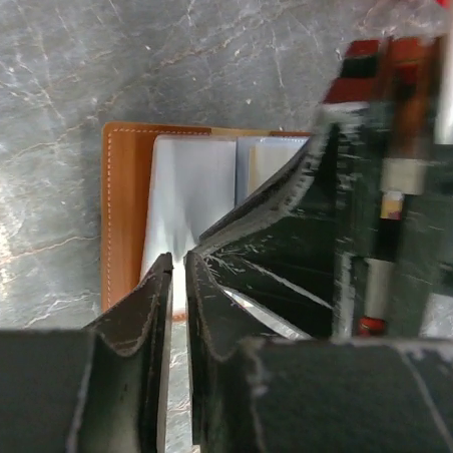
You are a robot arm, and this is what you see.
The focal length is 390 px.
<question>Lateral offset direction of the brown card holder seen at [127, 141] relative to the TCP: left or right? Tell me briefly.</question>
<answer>For the brown card holder, it's left.</answer>
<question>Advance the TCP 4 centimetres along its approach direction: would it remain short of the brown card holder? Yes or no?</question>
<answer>yes</answer>
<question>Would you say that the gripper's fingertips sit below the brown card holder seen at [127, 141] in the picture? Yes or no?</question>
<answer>Yes.</answer>
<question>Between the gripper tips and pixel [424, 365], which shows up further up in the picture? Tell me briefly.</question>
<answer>In the picture, the gripper tips appear further up.</answer>
